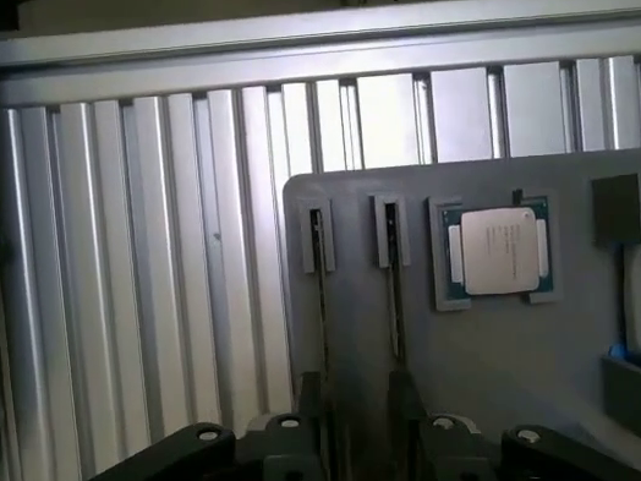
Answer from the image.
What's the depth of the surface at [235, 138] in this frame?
About 10.4 in.
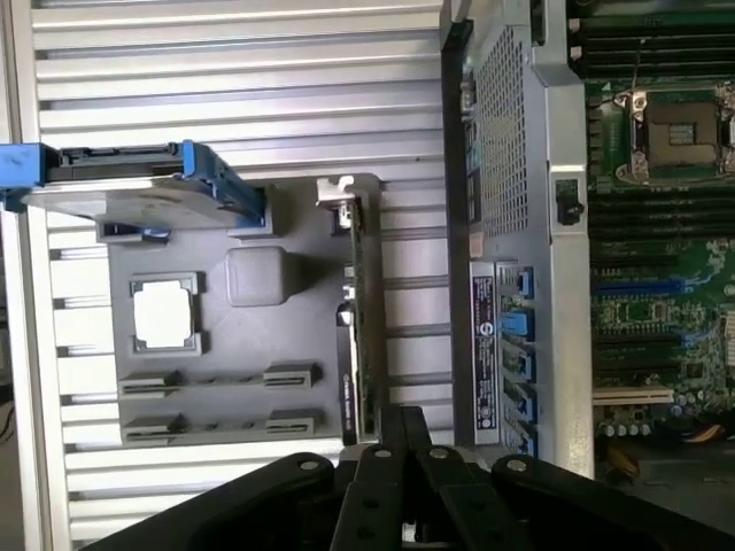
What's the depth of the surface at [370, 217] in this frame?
About 14.1 in.
